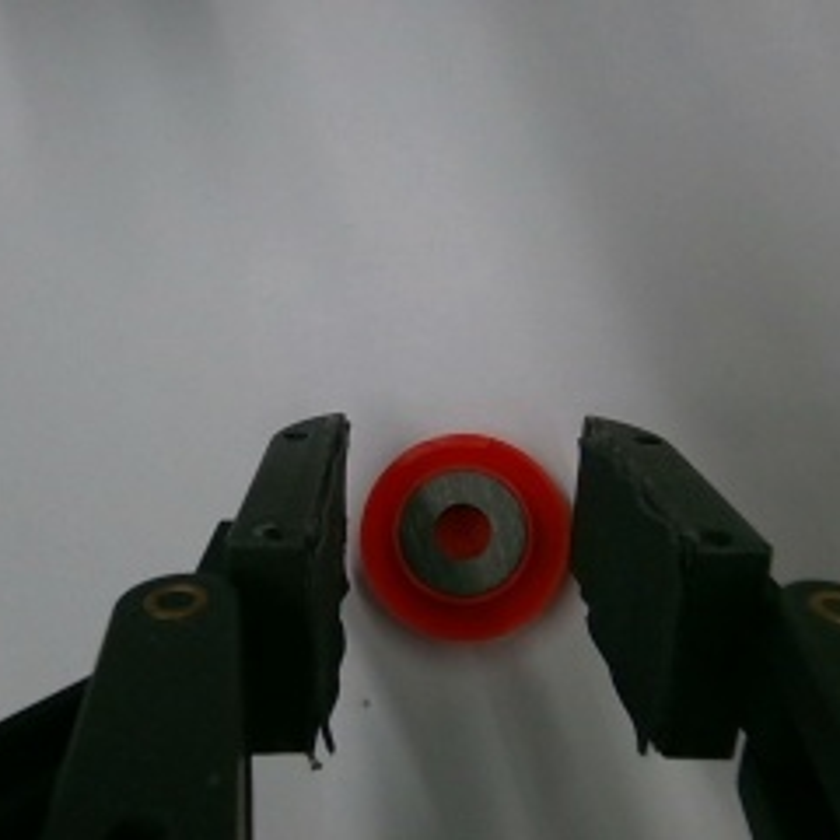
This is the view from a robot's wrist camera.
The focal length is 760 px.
Q: What width must the gripper clear to close on the red wheel?
A: I'd estimate 2.9 cm.
